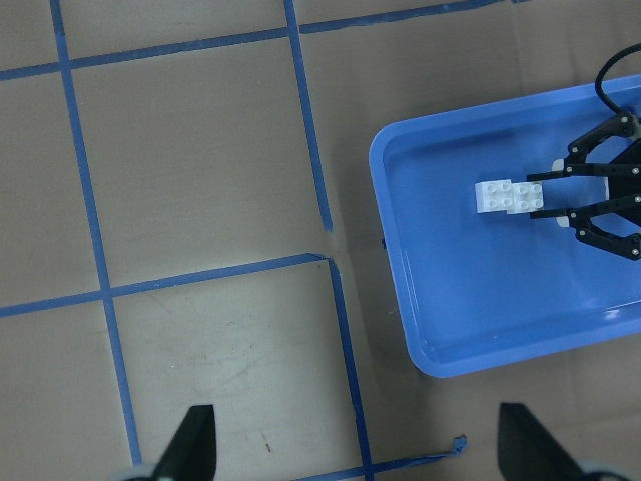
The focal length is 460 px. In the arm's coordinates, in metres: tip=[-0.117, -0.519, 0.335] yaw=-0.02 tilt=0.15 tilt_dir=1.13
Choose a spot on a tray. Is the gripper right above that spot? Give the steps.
Tray: pixel (472, 310)
Spot straight below the gripper: (317, 304)
Gap right in the image ≈ 0.168 m
Gap up in the image ≈ -0.010 m
Image right, in the arm's axes = (cos(yaw), sin(yaw)) = (cos(-0.02), sin(-0.02)) = (1.000, -0.020)
Image up, in the arm's axes = (-sin(yaw), cos(yaw)) = (0.020, 1.000)
Move = gap right · image right + gap up · image up = 0.168 · (1.000, -0.020) + (-0.010) · (0.020, 1.000) = (0.168, -0.013) m
New position = tip + move = (-0.117, -0.519) + (0.168, -0.013) = (0.051, -0.532) m
Length of the move = √(0.168² + (-0.013)²) = 0.169 m
Lined up (within 0.02 m)? 0.169 ≥ 0.02, so no
